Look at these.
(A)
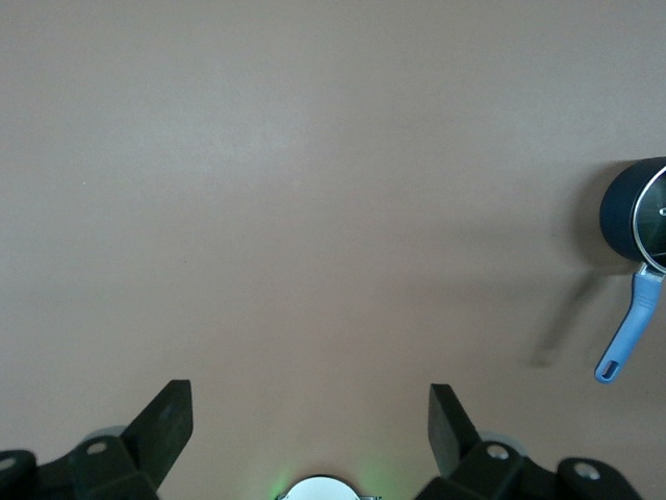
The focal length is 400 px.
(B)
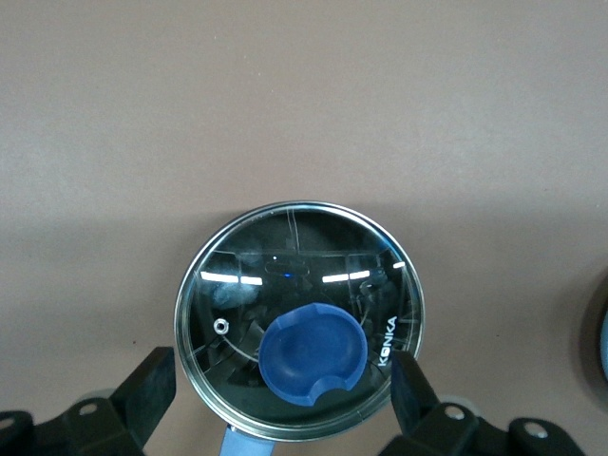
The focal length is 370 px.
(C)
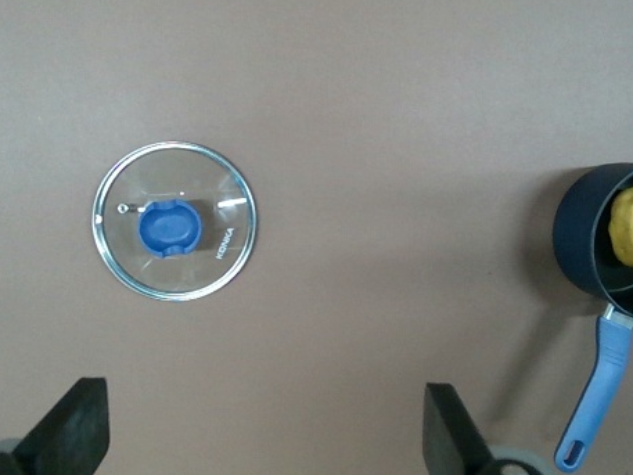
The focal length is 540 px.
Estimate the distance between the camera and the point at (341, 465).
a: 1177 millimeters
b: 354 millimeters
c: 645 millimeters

c: 645 millimeters

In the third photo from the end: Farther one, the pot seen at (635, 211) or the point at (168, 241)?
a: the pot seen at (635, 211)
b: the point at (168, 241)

b: the point at (168, 241)

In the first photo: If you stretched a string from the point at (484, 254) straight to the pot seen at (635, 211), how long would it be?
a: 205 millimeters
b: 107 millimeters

a: 205 millimeters

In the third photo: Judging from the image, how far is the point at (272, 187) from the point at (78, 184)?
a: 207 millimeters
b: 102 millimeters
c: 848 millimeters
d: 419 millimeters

a: 207 millimeters

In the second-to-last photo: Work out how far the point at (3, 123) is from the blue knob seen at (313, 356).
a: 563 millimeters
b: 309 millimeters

b: 309 millimeters

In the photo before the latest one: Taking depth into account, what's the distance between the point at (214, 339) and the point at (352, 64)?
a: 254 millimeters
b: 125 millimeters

a: 254 millimeters

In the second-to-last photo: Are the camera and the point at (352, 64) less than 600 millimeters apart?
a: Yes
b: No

a: Yes

